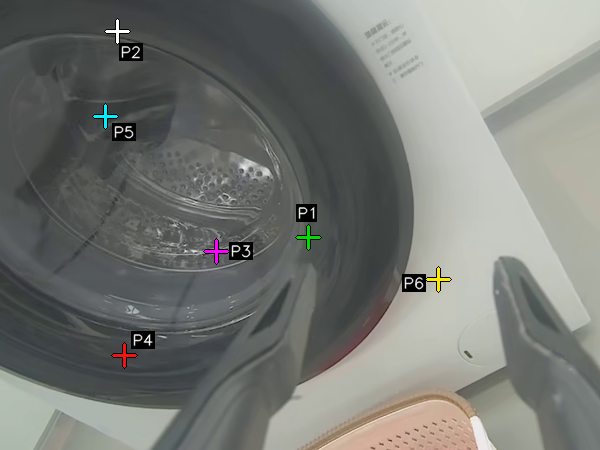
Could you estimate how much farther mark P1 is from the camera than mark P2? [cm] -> 7.5
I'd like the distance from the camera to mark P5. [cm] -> 44.0
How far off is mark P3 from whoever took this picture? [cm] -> 52.5
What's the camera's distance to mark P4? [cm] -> 49.0
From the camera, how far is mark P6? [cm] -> 46.2
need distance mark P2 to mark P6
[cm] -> 35.6
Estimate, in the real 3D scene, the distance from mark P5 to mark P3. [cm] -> 17.1
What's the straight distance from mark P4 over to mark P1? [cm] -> 22.8
